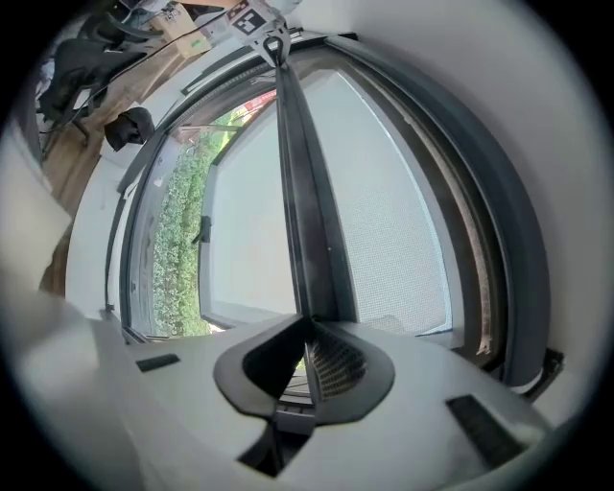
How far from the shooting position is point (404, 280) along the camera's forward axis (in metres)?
0.197

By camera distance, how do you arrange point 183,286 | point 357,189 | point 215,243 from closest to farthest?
1. point 357,189
2. point 215,243
3. point 183,286

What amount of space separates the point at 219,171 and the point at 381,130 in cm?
79.8

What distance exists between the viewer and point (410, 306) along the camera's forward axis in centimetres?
18.5

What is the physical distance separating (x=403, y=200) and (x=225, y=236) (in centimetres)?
56.3

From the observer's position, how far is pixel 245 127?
0.529m

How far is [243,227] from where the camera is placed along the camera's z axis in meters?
0.452

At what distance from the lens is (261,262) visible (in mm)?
375

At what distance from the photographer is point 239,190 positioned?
0.510m

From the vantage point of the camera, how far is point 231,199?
53.4 cm

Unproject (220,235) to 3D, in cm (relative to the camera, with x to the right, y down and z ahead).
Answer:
(-36.0, -2.8, 54.3)

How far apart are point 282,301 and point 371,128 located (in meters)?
0.437

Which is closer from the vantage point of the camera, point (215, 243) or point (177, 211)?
point (215, 243)

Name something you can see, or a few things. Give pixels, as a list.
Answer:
- bar (304, 212)

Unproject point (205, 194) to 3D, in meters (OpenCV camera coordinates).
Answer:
(-0.519, -0.246, 0.631)

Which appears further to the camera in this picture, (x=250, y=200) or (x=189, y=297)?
(x=189, y=297)

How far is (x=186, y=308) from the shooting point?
108.72 inches

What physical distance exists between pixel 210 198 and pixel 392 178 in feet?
2.556
